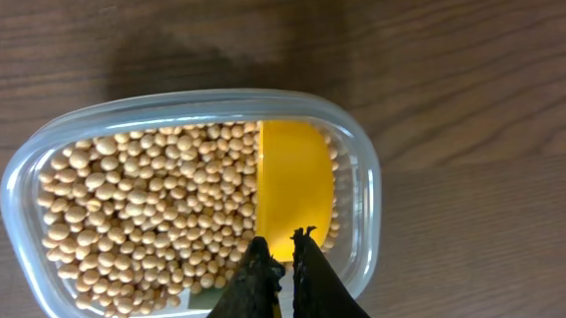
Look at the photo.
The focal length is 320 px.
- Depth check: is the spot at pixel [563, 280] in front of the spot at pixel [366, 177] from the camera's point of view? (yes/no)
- no
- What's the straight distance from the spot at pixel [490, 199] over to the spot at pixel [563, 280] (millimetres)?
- 117 mm
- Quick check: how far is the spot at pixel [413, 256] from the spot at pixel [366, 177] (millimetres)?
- 143 mm
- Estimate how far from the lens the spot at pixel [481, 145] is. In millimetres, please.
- 224 mm
